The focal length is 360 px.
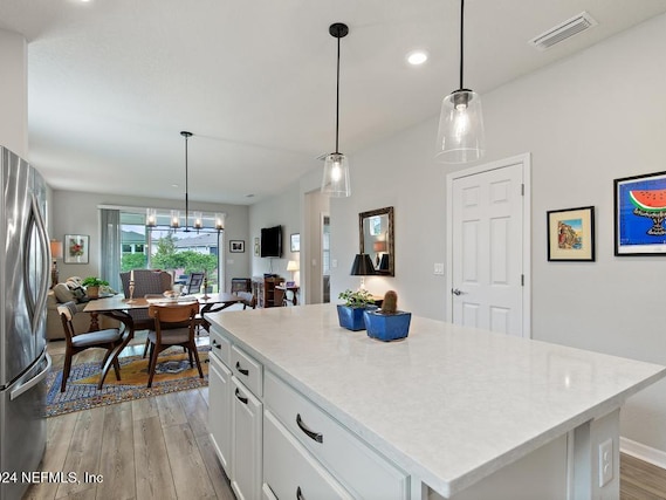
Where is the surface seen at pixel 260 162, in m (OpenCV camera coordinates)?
(-1.09, -1.33, 5.43)

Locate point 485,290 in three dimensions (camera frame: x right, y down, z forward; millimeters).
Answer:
(1338, 359, 3071)

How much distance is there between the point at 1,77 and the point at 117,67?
0.70m

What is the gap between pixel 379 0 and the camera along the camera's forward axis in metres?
2.00

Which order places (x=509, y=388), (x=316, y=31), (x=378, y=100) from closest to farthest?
(x=509, y=388) < (x=316, y=31) < (x=378, y=100)

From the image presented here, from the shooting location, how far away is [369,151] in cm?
457

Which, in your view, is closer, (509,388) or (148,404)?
(509,388)

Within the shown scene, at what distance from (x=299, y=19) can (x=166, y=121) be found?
7.31 feet

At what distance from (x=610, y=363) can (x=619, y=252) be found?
1.36 metres

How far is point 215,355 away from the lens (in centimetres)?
212

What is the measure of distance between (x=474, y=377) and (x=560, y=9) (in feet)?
7.16

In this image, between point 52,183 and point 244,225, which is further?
point 244,225

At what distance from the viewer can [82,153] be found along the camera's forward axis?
503cm

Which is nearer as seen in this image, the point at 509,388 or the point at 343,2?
the point at 509,388

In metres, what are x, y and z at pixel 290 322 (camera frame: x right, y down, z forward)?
(-0.23, 0.41, 2.01)

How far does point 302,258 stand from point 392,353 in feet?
16.1

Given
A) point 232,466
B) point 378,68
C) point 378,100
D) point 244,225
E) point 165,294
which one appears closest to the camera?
point 232,466

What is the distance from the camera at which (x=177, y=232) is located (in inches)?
357

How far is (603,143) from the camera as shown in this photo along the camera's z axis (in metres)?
2.28

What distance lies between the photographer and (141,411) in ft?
9.59

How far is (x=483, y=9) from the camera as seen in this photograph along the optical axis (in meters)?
2.03

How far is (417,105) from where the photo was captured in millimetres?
3340

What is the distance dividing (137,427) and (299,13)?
301 centimetres
